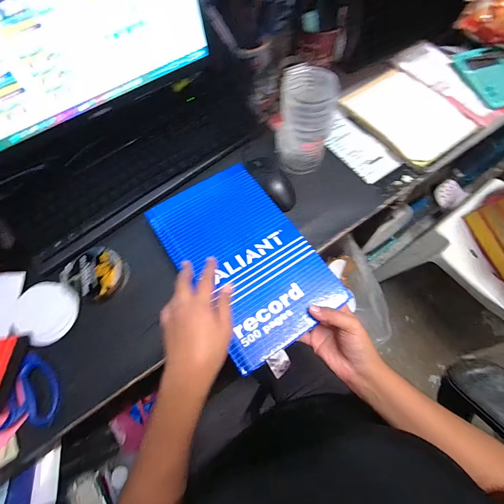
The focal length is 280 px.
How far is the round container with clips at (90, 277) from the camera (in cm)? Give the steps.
Edge pixels: (75, 291), (121, 256)
True size ≈ 8.5 cm
Size in the image = √((121 - 75)² + (291 - 256)²) = 58 px
Distance from the camera = focal length · true size / size in the image = 280 · 8.5 / 58 = 41.0 cm
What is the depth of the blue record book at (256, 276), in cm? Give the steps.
Edge pixels: (188, 188), (298, 339)
True size ≈ 27.2 cm
Size in the image = √((298 - 188)² + (339 - 188)²) = 187 px
Distance from the camera = focal length · true size / size in the image = 280 · 27.2 / 187 = 40.7 cm
